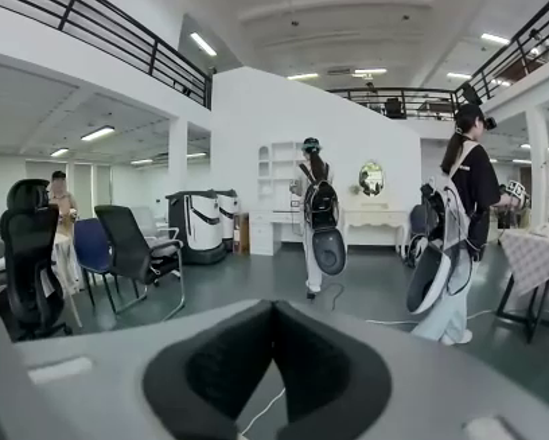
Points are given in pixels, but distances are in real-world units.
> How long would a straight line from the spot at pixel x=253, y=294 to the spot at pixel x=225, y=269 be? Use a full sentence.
The direct distance between the spot at pixel x=253, y=294 and the spot at pixel x=225, y=269 works out to 77 cm.
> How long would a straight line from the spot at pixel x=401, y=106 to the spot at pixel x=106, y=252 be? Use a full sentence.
The direct distance between the spot at pixel x=401, y=106 and the spot at pixel x=106, y=252 works out to 668 cm.
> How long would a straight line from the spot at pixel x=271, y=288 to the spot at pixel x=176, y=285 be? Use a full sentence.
The direct distance between the spot at pixel x=271, y=288 and the spot at pixel x=176, y=285 works out to 108 cm.
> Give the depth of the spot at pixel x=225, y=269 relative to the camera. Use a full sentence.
The distance between the lens and the spot at pixel x=225, y=269 is 272 cm.
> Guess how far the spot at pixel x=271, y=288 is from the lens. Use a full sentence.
The distance from the camera to the spot at pixel x=271, y=288 is 221 cm.
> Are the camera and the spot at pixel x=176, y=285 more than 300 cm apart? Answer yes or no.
no
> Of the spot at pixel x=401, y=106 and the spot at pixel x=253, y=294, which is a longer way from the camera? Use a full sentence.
Seen from the camera, of the spot at pixel x=401, y=106 and the spot at pixel x=253, y=294 the further one is the spot at pixel x=401, y=106.
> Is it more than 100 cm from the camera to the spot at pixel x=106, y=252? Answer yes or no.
yes
